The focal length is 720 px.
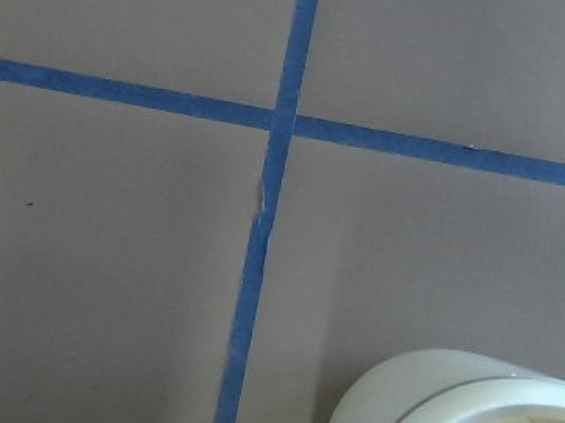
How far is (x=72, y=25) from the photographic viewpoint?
34.8cm

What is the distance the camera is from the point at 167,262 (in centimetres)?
34.2

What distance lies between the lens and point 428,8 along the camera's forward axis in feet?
1.163

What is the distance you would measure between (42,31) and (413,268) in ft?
0.692

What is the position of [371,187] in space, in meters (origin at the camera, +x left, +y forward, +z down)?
(-0.042, 0.348, -0.011)

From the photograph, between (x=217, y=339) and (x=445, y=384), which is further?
(x=217, y=339)

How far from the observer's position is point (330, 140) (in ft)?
1.144

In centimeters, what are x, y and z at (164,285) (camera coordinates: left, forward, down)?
(5.7, 34.2, 3.5)

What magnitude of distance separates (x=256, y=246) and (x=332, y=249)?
3.7 centimetres

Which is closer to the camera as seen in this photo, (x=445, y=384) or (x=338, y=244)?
(x=445, y=384)

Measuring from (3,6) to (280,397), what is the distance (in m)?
0.230

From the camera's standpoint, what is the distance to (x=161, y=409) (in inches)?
13.29

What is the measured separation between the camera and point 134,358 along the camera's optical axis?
0.339 metres

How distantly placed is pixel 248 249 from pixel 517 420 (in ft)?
0.488

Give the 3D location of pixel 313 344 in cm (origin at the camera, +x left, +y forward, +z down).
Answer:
(-1.5, 34.2, 6.4)

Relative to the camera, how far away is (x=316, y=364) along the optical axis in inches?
13.45

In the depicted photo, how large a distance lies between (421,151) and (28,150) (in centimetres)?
18.8

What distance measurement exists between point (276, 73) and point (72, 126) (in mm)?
101

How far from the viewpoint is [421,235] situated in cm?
34.7

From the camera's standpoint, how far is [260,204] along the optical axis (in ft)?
1.134

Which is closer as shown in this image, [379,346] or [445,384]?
[445,384]
